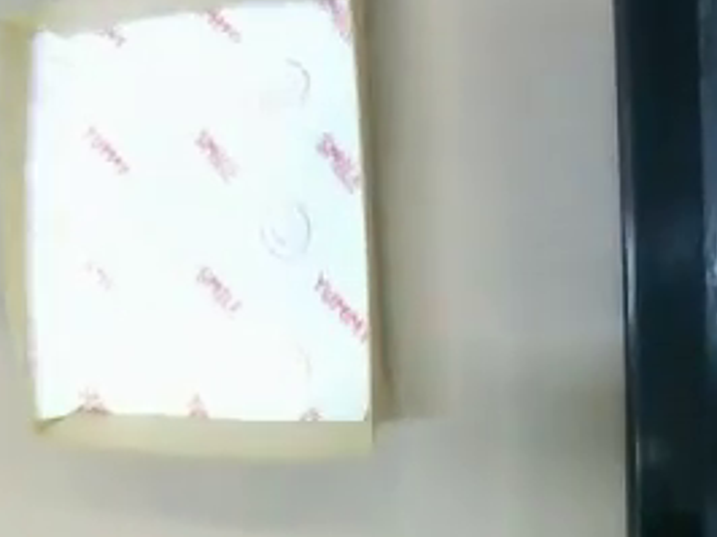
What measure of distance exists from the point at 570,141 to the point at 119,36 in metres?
0.159

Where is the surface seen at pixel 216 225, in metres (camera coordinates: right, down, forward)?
(-0.046, -0.015, 0.318)

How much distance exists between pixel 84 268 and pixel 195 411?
63 millimetres

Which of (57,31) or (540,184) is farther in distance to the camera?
(57,31)

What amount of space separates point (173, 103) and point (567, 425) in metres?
0.164

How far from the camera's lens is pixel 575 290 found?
273 mm

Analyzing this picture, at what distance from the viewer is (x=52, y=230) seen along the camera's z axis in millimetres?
329

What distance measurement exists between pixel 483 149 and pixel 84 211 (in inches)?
5.67

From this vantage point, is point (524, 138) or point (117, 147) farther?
point (117, 147)

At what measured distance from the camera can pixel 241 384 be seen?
1.053ft

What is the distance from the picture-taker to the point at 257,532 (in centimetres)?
32.6

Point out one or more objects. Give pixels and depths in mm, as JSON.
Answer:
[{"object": "empty box", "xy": [198, 203], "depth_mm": 320}]

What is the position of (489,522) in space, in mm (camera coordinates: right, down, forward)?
(39, 78, 291)

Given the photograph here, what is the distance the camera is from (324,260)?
0.303 metres

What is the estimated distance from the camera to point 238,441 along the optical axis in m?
0.320

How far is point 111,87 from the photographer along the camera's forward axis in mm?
328

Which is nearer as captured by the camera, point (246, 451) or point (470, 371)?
point (470, 371)

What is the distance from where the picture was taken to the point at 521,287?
27.9cm
